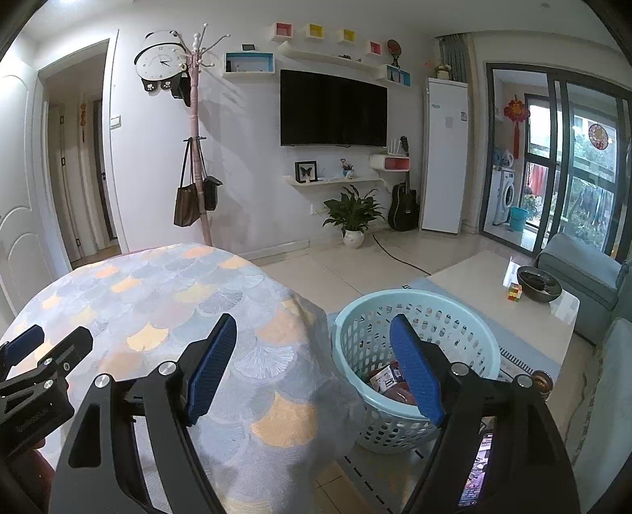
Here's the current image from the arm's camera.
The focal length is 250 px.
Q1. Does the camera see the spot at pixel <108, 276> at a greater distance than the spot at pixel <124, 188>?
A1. No

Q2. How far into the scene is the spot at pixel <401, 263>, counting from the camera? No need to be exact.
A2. Approximately 1.9 meters

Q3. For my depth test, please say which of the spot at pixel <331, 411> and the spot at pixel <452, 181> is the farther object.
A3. The spot at pixel <452, 181>

